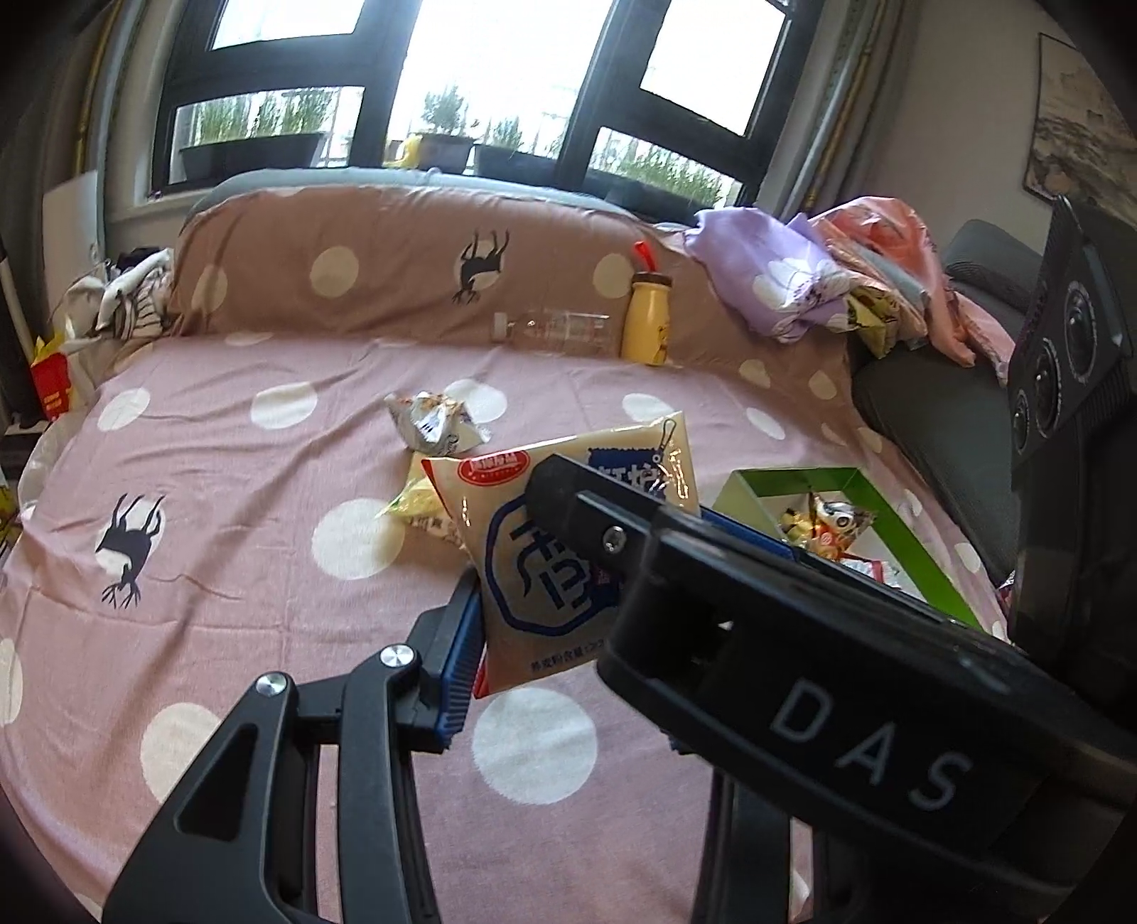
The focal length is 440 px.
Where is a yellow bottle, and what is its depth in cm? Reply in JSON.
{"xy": [647, 320], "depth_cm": 61.3}
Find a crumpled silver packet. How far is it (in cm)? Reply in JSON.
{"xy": [434, 423], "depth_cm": 33.2}
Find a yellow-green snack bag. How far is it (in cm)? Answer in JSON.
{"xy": [420, 509], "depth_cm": 28.1}
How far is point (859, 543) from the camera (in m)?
0.399
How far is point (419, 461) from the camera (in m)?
0.338
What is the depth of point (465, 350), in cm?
51.7
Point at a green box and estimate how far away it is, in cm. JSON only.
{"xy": [917, 548], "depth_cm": 32.9}
